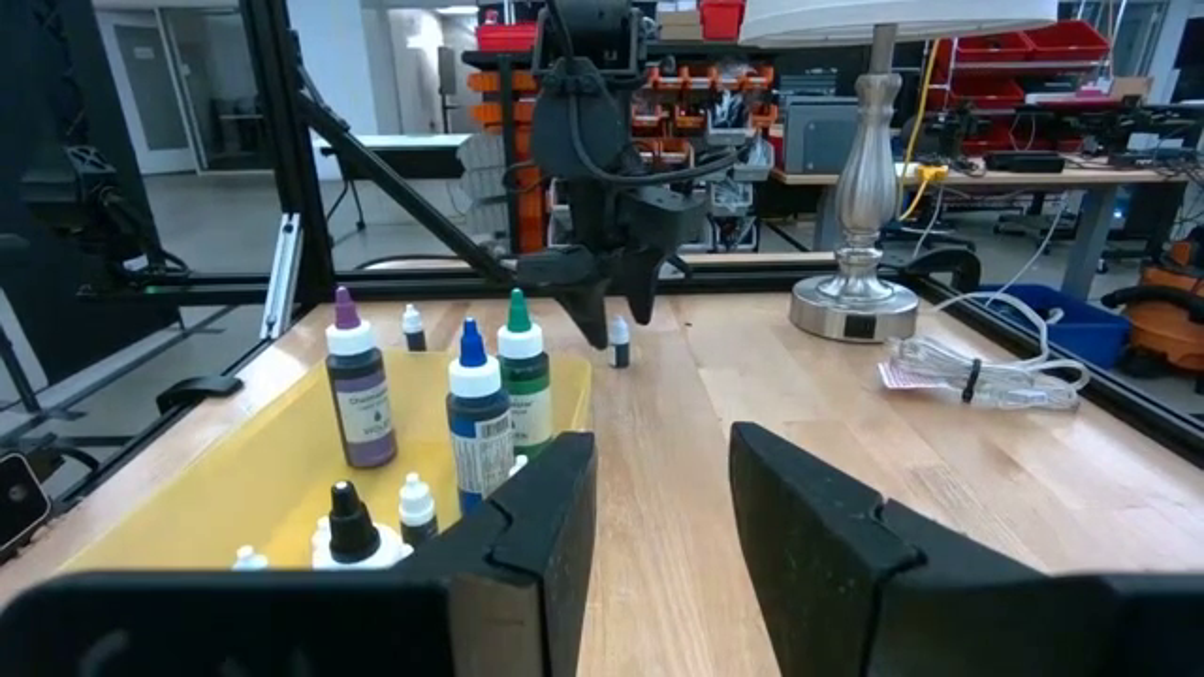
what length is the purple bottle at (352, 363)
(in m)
~0.117 m

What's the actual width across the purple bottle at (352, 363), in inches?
~1.3 in

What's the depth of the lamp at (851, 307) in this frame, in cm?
~59.3 cm

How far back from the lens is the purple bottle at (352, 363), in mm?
~374 mm

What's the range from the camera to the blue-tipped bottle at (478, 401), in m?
~0.317 m

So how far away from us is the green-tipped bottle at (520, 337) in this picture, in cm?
~36.3 cm

